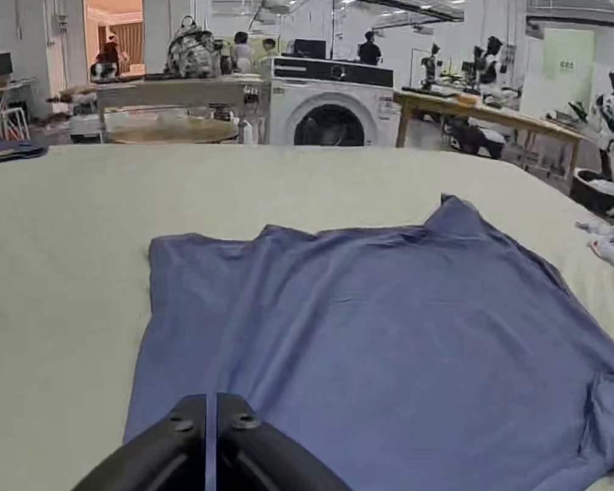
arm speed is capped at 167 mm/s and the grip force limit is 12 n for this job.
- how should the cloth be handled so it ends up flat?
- grip it near an edge or corner and pull slowly so the wrinkles smooth out without bunching.
- What distance is the spot at pixel x=39, y=225 from the camera at, in inches?
- 17.5 in
- Which one's nearer, the spot at pixel x=86, y=49 or the shirt located at x=381, y=330?
- the shirt located at x=381, y=330
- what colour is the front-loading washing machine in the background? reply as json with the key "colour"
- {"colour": "white"}
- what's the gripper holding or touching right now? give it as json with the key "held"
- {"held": "a bit of the cloth, pinched between the jaws"}
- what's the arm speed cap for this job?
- 167 mm/s
